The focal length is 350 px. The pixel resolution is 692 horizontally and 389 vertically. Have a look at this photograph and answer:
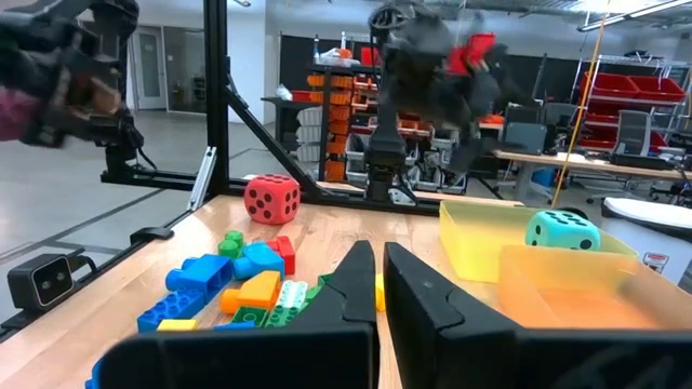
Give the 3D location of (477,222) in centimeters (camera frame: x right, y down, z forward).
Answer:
(24.7, 4.9, 66.7)

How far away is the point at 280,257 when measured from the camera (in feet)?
1.537

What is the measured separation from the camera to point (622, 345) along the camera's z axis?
0.117 ft

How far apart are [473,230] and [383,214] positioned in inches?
7.31

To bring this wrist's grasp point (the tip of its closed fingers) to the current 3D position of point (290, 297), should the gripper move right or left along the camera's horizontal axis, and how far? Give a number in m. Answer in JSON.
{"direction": "left", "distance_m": 0.079}

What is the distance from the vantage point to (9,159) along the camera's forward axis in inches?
147.62

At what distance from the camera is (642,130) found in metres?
3.434

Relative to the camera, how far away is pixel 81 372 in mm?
307

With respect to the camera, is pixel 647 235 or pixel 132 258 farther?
pixel 647 235

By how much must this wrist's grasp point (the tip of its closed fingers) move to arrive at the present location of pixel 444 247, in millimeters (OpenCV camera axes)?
(159, 72, 503)

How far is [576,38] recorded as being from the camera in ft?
13.506

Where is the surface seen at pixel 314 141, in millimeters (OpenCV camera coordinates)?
(-276, -450, 2854)

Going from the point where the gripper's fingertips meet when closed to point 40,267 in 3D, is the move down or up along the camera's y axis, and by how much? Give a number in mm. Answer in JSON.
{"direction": "down", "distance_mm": 57}

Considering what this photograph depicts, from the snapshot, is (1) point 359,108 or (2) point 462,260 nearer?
(2) point 462,260

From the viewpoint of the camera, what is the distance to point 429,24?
439 millimetres

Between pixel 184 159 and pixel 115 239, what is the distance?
1.108 m

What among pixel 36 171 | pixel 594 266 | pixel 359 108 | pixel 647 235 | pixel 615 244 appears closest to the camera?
pixel 594 266

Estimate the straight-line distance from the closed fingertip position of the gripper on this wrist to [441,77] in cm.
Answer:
40.1

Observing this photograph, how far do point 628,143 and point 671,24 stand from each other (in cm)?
156.9

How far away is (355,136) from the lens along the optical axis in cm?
258.4

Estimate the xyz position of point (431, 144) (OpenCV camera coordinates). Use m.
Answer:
(0.559, -0.346, 2.331)

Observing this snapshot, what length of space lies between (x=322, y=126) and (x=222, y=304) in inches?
93.57

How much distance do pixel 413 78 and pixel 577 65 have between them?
4.752 meters

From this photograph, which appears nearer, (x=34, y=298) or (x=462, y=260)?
(x=34, y=298)

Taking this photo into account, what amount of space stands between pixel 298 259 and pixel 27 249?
2.466 meters

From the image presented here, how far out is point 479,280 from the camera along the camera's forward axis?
1.669 feet

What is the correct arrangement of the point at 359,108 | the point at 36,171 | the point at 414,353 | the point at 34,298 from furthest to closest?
the point at 36,171
the point at 359,108
the point at 34,298
the point at 414,353
